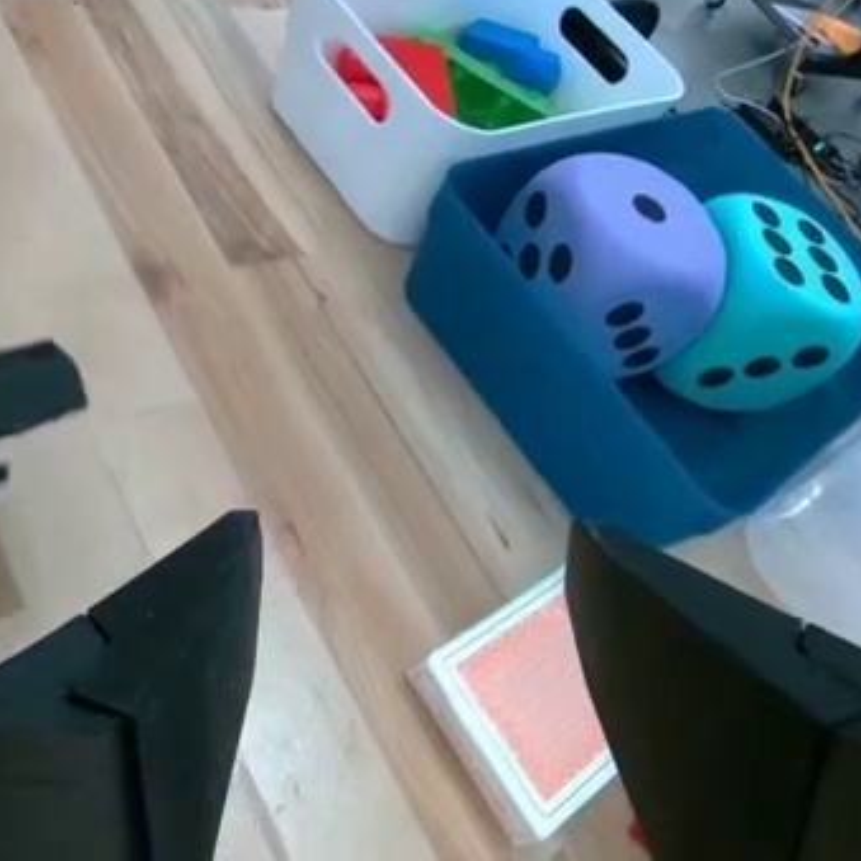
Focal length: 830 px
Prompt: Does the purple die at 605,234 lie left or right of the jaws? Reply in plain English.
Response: right

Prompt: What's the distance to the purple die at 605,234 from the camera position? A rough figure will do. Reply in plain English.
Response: I'd estimate 34 centimeters.

